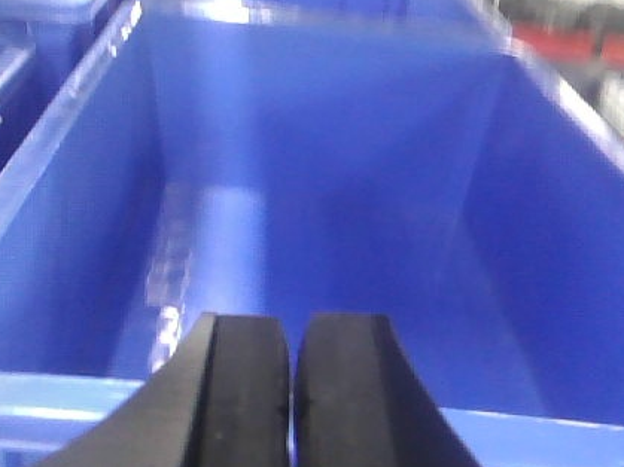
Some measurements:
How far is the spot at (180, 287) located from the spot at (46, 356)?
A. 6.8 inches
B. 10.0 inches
A
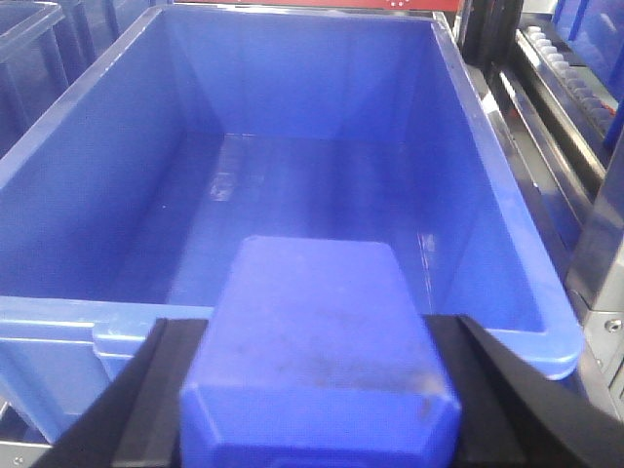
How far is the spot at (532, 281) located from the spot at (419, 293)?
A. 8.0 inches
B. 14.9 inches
A
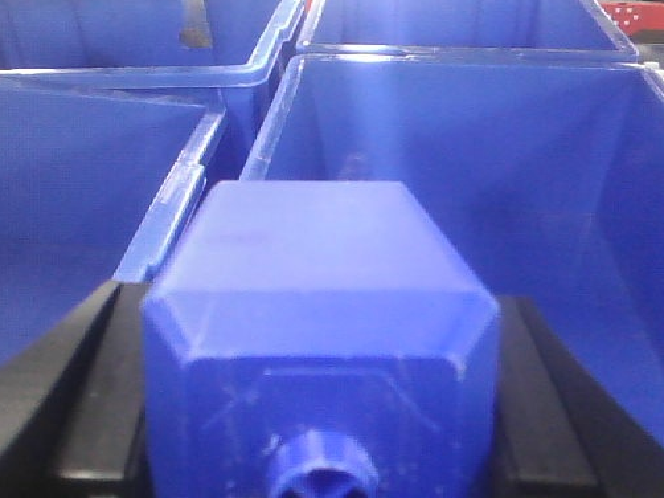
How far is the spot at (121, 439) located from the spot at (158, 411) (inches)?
0.3 inches
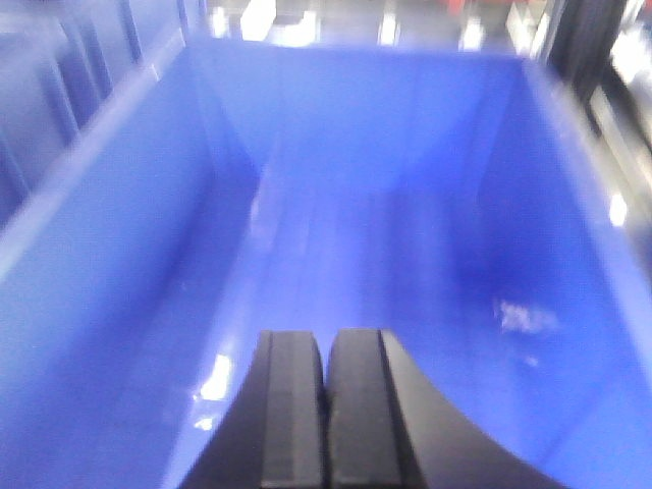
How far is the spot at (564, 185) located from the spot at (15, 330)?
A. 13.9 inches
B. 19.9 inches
A
